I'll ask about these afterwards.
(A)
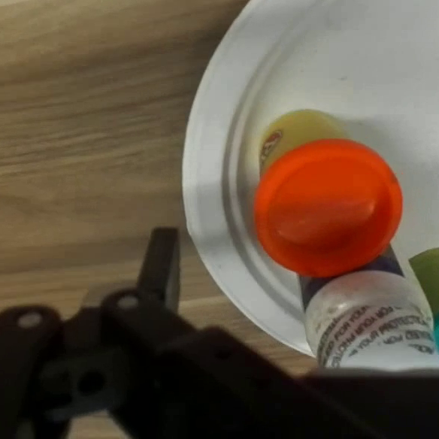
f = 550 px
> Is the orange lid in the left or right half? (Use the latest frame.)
right
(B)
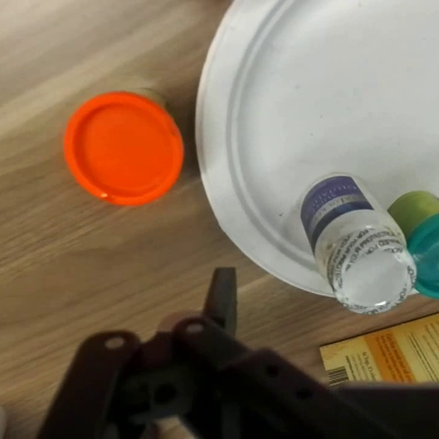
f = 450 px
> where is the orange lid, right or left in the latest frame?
left
